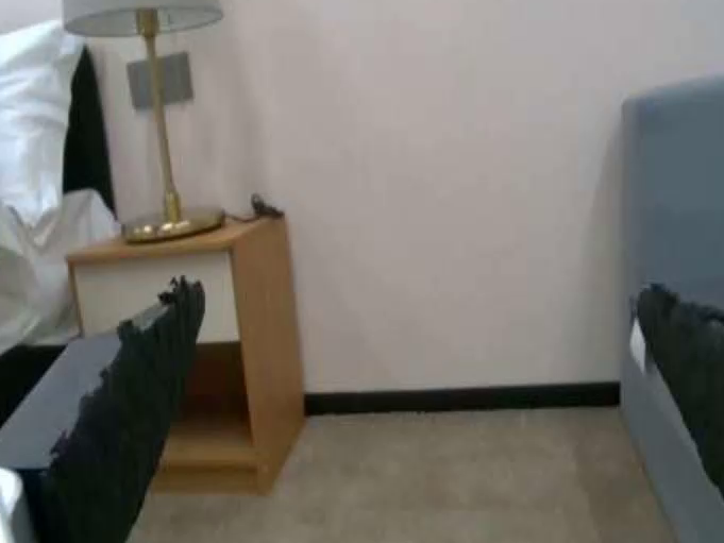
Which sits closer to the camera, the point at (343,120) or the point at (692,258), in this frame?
the point at (692,258)
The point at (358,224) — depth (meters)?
approx. 1.34 metres
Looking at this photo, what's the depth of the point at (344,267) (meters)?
approx. 1.37 metres
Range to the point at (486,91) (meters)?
approx. 1.23 metres
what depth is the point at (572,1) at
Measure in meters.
approx. 1.16 metres
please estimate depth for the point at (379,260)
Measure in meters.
approx. 1.35 metres
